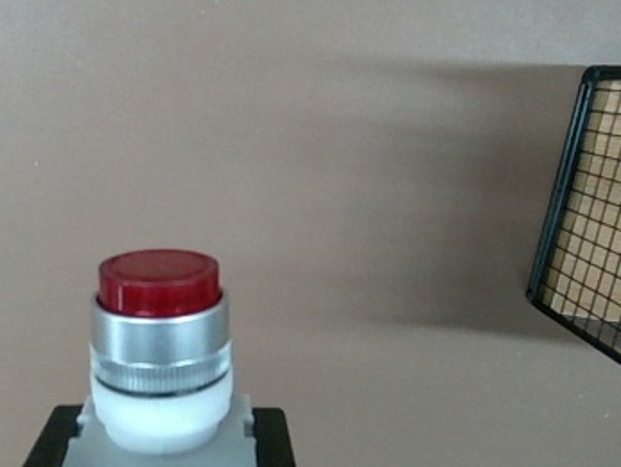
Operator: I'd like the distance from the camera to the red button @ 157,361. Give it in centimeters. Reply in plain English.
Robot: 12.5 cm from the camera.
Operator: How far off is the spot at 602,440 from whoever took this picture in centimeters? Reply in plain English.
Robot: 52.9 cm or so.
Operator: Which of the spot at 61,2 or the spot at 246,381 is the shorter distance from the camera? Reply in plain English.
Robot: The spot at 61,2, it seems.
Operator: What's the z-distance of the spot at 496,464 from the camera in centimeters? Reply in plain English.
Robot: It's about 52.0 cm away.
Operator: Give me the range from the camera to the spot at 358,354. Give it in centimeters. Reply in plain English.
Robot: Close to 48.2 cm.
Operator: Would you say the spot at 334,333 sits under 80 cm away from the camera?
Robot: yes
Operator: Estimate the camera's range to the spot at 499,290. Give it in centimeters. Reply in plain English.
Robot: The spot at 499,290 sits about 48.7 cm away.
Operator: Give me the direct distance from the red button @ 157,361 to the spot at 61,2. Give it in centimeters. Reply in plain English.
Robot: Around 33.5 cm.
